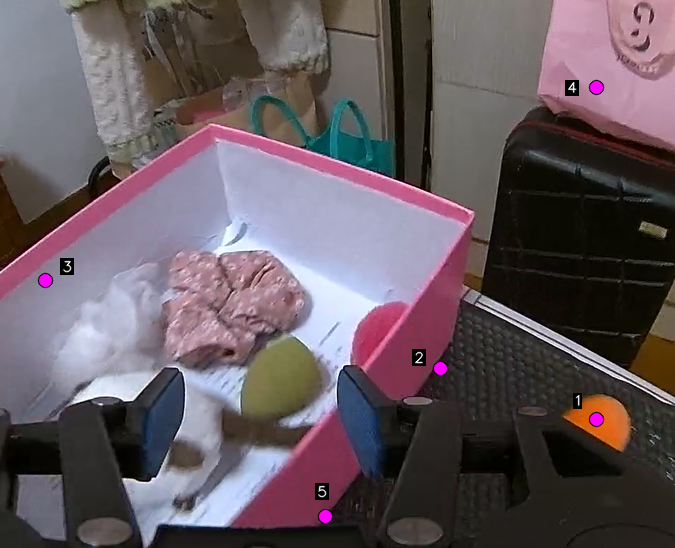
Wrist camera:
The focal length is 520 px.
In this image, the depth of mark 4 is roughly 0.720 metres.
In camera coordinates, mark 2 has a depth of 0.344 metres.
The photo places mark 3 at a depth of 0.288 metres.
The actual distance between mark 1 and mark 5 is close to 0.163 metres.
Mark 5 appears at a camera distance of 0.271 metres.
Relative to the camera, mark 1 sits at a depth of 0.269 metres.
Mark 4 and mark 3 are 0.787 metres apart.
